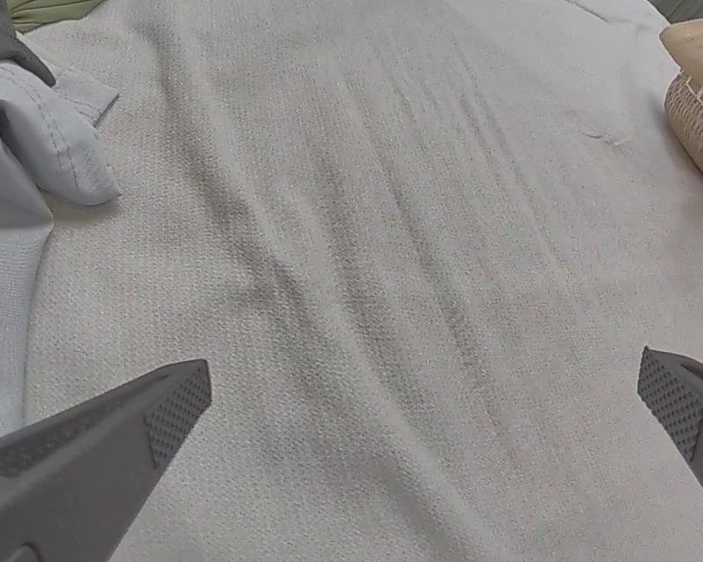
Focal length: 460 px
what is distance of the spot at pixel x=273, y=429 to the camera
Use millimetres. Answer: 176
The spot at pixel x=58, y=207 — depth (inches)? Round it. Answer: 7
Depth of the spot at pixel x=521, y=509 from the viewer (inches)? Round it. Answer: 8
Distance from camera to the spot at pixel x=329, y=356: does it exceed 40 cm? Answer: no
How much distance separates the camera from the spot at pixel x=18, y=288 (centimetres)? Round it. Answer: 15
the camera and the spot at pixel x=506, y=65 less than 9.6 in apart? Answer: no
